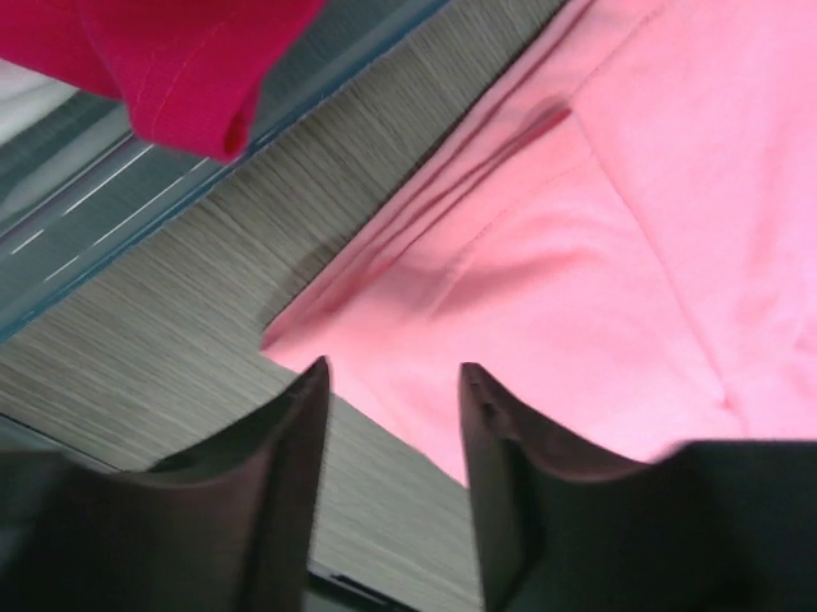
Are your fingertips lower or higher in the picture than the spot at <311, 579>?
Higher.
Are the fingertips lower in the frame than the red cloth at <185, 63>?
Yes.
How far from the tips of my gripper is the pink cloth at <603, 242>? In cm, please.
Roughly 11.0 centimeters.
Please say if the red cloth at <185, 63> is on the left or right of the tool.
Left.
